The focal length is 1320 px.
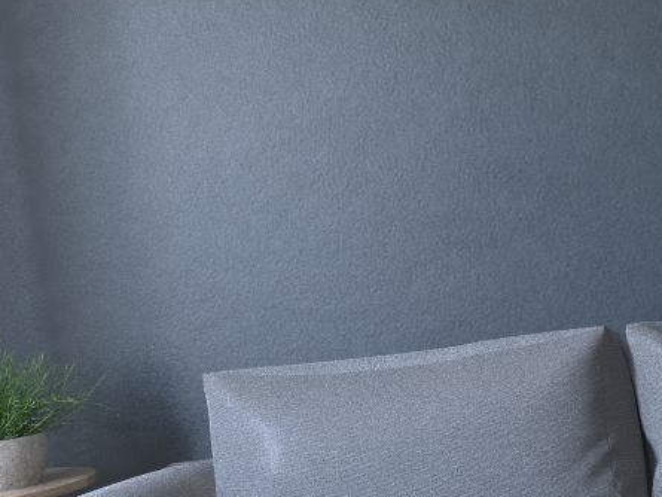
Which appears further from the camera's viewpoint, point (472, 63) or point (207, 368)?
point (207, 368)

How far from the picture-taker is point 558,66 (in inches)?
114

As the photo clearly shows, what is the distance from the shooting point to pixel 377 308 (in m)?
3.02

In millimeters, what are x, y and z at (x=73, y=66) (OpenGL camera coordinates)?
(-645, 457, -3253)

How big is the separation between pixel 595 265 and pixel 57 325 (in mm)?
1317

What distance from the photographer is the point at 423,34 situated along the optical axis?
2.98 m

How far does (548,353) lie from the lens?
8.48 ft

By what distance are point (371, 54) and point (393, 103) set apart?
126 mm

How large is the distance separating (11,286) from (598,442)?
5.05 ft

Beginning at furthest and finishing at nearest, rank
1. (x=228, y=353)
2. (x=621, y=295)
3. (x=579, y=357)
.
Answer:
(x=228, y=353), (x=621, y=295), (x=579, y=357)

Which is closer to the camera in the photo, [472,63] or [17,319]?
[472,63]

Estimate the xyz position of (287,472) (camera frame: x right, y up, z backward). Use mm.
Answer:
(-88, -448, -2666)

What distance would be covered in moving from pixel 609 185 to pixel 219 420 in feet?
3.16

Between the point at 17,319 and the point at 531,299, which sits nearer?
the point at 531,299

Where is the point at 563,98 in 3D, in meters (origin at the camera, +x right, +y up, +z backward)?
(0.50, 0.32, -2.89)

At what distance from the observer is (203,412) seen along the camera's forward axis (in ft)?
10.3

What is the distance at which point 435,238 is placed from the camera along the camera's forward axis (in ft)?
9.77

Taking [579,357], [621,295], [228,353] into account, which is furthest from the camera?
[228,353]

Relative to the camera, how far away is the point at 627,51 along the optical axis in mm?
2850

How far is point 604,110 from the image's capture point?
2.87 metres

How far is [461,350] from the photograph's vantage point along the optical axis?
8.84ft

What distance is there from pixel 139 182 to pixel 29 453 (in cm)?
74

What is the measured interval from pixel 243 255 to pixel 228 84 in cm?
41
